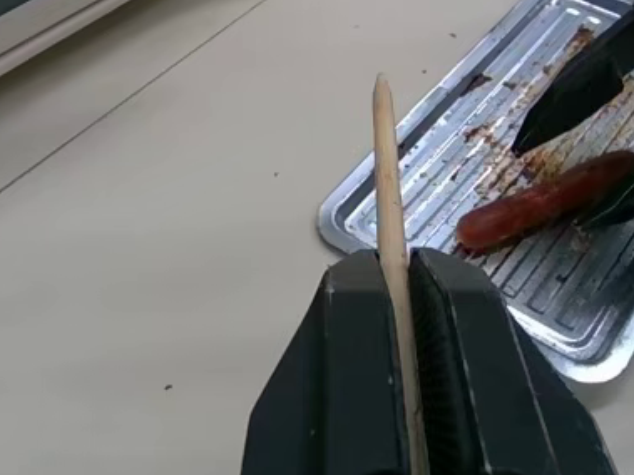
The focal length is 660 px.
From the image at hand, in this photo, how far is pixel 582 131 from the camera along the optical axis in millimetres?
311

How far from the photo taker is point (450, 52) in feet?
1.188

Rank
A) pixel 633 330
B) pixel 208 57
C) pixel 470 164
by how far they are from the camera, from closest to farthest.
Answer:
1. pixel 633 330
2. pixel 470 164
3. pixel 208 57

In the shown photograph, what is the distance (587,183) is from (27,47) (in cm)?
29.8

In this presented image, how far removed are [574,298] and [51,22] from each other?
303 millimetres

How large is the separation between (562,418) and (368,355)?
0.020 metres

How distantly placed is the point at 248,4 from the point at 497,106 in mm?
169

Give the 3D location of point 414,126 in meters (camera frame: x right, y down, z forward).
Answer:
(0.047, -0.055, 0.321)

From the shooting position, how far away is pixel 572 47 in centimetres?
35.1

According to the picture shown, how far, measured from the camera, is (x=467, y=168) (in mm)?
304

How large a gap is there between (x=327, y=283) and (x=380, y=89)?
0.309 feet

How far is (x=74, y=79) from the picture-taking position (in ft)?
1.209

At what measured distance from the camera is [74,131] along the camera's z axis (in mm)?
348

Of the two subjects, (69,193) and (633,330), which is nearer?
(633,330)

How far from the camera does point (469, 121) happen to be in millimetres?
324

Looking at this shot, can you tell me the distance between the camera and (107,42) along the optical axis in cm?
38.6

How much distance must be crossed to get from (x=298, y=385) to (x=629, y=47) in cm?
24.9

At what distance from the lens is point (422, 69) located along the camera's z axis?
1.166ft

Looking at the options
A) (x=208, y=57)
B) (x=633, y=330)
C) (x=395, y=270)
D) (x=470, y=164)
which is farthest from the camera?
(x=208, y=57)

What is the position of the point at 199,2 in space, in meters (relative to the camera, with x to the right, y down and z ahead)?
(-0.073, -0.146, 0.404)

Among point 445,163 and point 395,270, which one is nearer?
point 395,270

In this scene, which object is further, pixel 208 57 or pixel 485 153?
pixel 208 57

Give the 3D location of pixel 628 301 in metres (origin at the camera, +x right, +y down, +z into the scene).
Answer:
(0.123, 0.026, 0.254)
